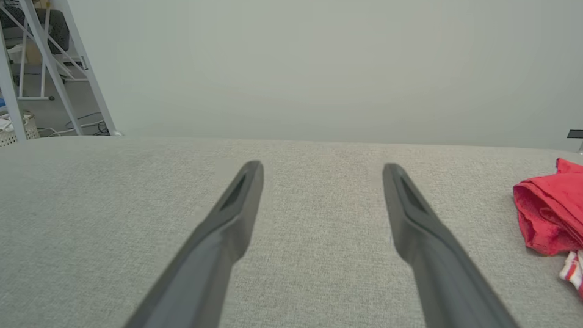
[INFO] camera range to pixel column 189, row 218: 32.7 centimetres
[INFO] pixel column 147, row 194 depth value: 37.3 centimetres
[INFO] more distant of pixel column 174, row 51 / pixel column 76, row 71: pixel column 76, row 71
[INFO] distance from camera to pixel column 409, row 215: 8.1 centimetres
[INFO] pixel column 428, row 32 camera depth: 54.1 centimetres
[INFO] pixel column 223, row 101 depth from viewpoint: 74.0 centimetres
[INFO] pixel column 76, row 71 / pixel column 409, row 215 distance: 333.4 centimetres
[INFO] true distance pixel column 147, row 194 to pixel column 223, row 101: 41.2 centimetres
